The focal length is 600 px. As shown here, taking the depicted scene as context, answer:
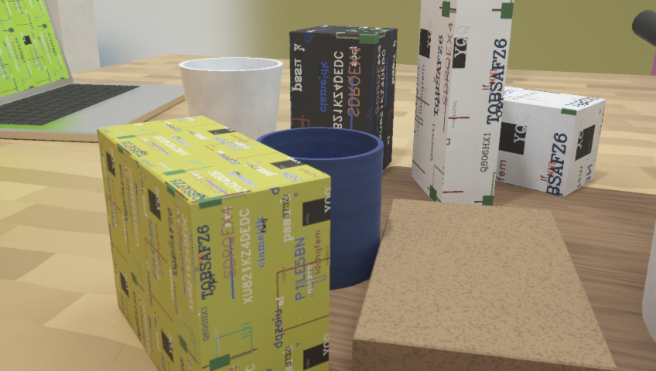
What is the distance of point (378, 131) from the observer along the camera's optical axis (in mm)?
521

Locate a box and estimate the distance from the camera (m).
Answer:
(548, 140), 0.486 m

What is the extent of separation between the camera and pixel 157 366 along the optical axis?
26.8 centimetres

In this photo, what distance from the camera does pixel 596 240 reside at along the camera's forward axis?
40.7 centimetres

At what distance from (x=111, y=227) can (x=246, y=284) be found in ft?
0.389

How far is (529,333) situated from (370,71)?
27.8 cm

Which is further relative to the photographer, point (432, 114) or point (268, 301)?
point (432, 114)

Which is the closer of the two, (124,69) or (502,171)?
(502,171)

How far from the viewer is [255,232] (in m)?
0.209

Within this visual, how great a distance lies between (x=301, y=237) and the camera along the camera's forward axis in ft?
0.726

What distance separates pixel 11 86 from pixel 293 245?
72.2 cm

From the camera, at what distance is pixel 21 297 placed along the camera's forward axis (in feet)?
1.077

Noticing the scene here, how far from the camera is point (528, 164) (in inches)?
19.79

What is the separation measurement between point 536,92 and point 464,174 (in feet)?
0.478

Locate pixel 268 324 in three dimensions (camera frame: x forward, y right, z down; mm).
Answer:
(224, -22, 52)

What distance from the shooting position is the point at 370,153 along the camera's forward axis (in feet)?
1.071

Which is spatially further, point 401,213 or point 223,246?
point 401,213

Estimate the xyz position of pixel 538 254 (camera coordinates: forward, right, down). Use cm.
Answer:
(33.4, 11.7, 3.9)
